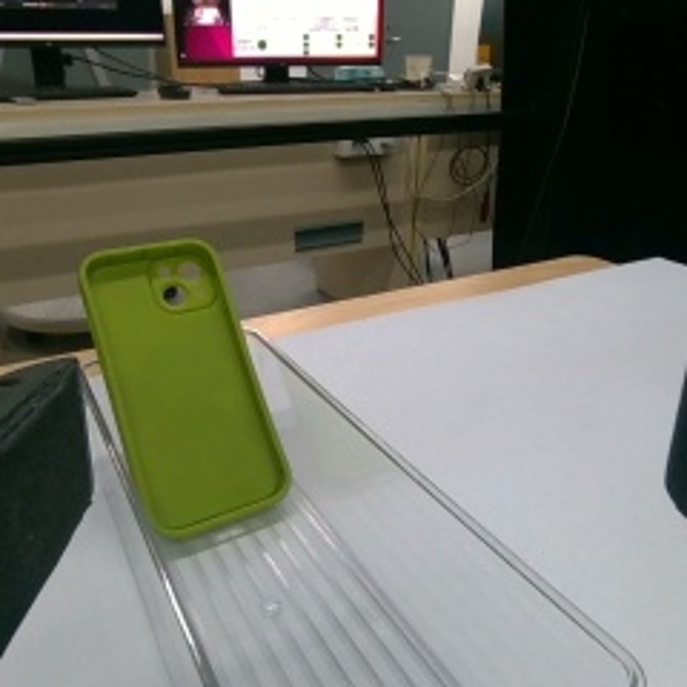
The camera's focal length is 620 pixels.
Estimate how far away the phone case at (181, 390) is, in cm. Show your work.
Real size ≈ 15.3 cm
Edge pixels: (132, 246), (227, 522)
Apparent size = √((227 − 132)² + (522 − 246)²) = 292 px
Depth = focal length × real size ÷ apparent size = 620 × 15.3 ÷ 292 = 32.5 cm
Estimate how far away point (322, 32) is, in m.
1.79
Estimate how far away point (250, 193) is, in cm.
157.2
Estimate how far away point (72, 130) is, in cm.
129.8
